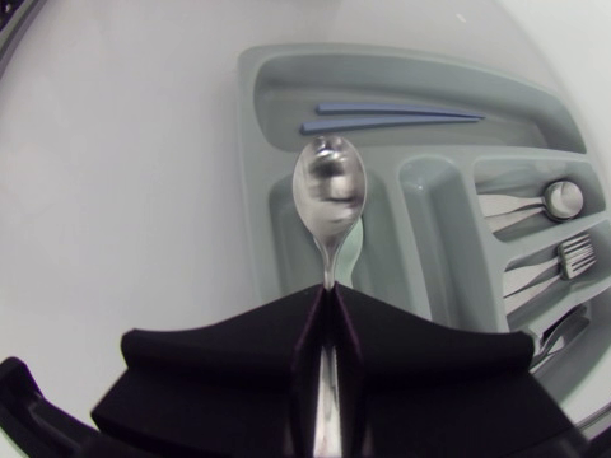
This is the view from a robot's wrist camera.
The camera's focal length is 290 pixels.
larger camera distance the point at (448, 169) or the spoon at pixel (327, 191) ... point at (448, 169)
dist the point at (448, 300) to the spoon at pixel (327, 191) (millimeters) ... 113
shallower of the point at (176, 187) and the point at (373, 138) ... point at (176, 187)
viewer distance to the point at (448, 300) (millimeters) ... 157
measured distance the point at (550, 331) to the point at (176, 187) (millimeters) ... 308
